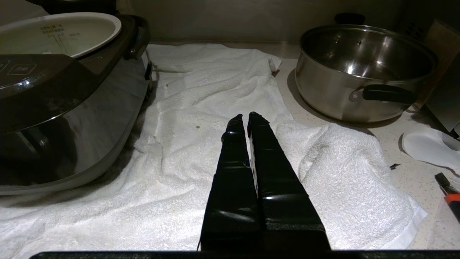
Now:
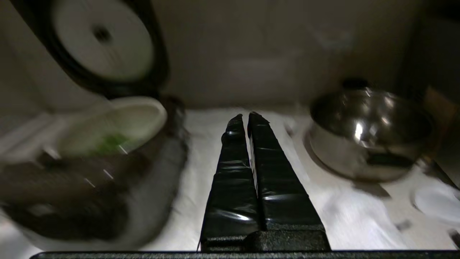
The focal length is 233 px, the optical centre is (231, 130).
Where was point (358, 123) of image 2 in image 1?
[349, 65]
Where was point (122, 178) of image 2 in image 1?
[50, 92]
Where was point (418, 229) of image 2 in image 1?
[405, 171]
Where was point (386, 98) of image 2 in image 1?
[382, 39]
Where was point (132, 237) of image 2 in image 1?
[76, 174]
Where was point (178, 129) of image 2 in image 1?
[139, 49]
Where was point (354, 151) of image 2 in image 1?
[347, 85]
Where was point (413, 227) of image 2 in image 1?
[400, 169]
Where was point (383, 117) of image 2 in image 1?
[378, 58]
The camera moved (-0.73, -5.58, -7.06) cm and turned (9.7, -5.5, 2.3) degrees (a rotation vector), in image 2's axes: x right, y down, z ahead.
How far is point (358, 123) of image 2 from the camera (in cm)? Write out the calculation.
Match in image 1: (349, 65)
Lens distortion: small
Corrected for the turn = (349, 65) rotated by (-9.7, 5.5, -2.3) degrees = (372, 98)
Disparity in y = 98 - 123 = -25 px
Pixels from centre = 98 - 130 = -32 px
Depth = (focal length * move down - pixels from centre * move ahead) / disparity = (233 * (-5.58) - (-32) * (-7.06)) / (-25) = (-1300.14 - 225.92) / (-25) = -1526.06 / (-25) = 61.0 cm
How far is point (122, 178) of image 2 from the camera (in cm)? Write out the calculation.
Match in image 1: (50, 92)
Lens distortion: small
Corrected for the turn = (50, 92) rotated by (-9.7, 5.5, -2.3) degrees = (85, 139)
Disparity in y = 139 - 178 = -39 px
Pixels from centre = 139 - 130 = 9 px
Depth = (focal length * move down - pixels from centre * move ahead) / disparity = (233 * (-5.58) - 9 * (-7.06)) / (-39) = (-1300.14 - (-63.54)) / (-39) = -1236.6 / (-39) = 31.7 cm
